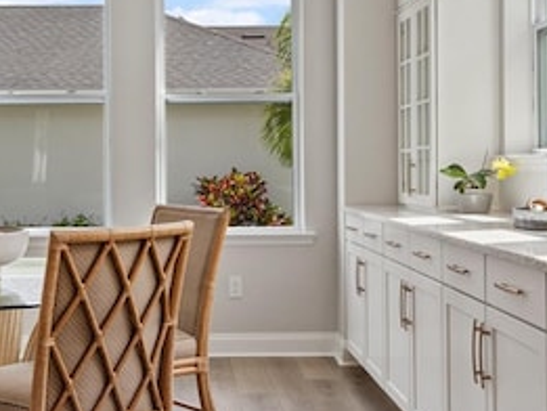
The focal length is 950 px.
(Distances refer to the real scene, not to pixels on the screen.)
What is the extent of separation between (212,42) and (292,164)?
0.82 m

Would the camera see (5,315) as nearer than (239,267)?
Yes

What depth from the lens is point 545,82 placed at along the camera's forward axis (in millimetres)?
4186

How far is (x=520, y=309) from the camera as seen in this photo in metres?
2.48

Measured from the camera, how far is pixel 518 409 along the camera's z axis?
2512 mm

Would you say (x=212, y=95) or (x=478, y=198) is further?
(x=212, y=95)

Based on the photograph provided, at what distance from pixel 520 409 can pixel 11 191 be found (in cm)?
347

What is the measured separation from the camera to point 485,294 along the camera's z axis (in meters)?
2.75

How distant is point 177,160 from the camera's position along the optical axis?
5.28 metres

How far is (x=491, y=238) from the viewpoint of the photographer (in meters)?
2.92

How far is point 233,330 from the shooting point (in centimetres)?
528

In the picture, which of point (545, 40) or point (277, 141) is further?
point (277, 141)

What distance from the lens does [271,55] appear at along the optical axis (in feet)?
17.5

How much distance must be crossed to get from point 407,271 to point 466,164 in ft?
3.08

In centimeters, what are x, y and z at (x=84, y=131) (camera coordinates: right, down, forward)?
(-106, -42, 522)

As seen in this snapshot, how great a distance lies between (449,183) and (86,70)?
2.11 metres

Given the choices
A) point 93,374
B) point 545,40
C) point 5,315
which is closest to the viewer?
point 93,374

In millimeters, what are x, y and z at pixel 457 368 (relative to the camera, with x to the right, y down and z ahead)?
(572, 505, 3053)

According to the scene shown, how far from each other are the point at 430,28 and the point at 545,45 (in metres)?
0.51

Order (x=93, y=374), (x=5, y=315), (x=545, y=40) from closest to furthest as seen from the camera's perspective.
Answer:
1. (x=93, y=374)
2. (x=5, y=315)
3. (x=545, y=40)

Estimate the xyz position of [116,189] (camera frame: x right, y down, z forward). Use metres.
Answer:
(-0.87, -0.09, 5.17)

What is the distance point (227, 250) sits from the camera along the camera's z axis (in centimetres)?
526

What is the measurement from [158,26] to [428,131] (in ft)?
5.40
